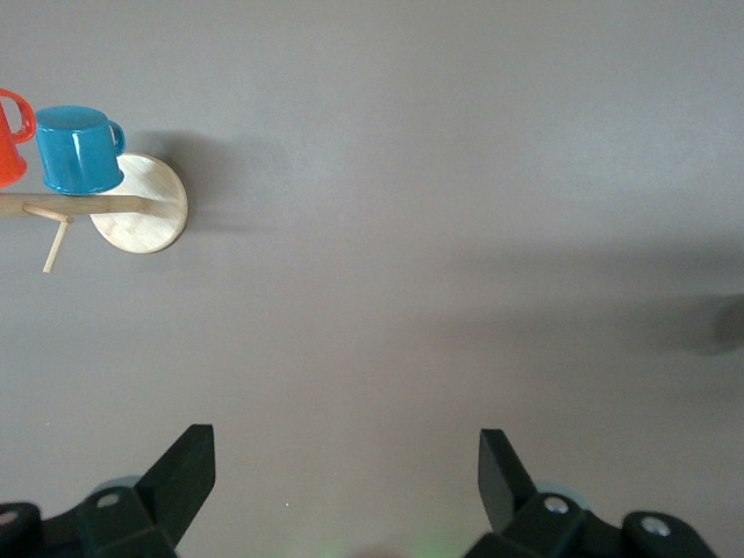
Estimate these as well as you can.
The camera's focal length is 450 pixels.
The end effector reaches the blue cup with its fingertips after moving 0.277 meters to the left, 0.174 meters up and 0.288 meters forward.
